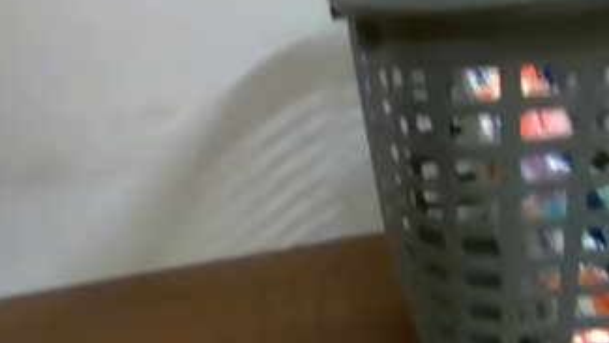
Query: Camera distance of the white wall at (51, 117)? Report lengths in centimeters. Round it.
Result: approx. 58 cm
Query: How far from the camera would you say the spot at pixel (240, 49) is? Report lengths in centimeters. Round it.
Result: approx. 59 cm
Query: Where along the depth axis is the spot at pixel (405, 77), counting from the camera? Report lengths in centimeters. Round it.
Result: approx. 30 cm
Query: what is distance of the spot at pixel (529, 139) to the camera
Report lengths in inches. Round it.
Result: approx. 12 in
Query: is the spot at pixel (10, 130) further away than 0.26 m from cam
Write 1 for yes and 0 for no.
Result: 1
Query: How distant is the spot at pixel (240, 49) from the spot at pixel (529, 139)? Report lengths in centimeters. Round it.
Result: approx. 36 cm
